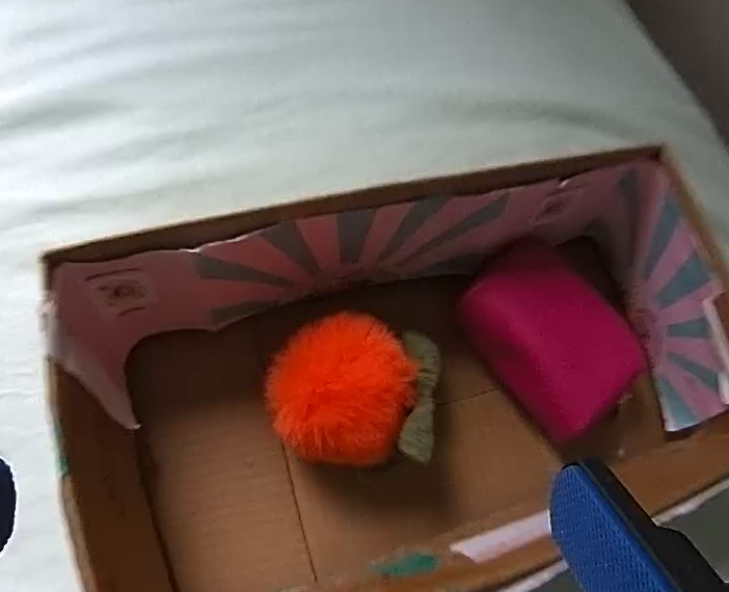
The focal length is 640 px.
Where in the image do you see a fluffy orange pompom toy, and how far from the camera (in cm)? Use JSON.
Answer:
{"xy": [338, 391], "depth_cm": 25.4}

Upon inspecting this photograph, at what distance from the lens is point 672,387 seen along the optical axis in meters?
0.310

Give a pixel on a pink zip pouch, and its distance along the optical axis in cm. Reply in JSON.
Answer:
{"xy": [548, 343], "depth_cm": 28.3}

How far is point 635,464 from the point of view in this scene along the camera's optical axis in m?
0.286

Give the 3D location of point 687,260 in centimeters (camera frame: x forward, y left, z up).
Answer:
(28.7, -16.0, 1.7)

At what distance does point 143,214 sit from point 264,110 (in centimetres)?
9.3

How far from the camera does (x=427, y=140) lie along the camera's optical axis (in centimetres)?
35.9

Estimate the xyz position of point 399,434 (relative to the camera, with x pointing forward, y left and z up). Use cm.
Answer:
(26.7, -1.5, -5.8)

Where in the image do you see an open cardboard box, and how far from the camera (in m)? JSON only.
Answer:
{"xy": [118, 534], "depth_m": 0.209}

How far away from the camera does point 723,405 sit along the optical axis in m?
0.275

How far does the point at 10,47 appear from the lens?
1.112 feet

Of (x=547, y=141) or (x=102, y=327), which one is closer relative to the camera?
(x=102, y=327)

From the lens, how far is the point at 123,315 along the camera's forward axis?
0.241m

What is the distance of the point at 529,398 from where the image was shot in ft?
0.953

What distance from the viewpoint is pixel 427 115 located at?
14.44 inches

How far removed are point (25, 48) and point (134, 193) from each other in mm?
140

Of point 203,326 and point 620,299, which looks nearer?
point 203,326

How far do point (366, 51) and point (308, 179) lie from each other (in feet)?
0.348

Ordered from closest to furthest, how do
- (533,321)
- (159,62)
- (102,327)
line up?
(102,327)
(533,321)
(159,62)

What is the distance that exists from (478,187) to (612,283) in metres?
0.126
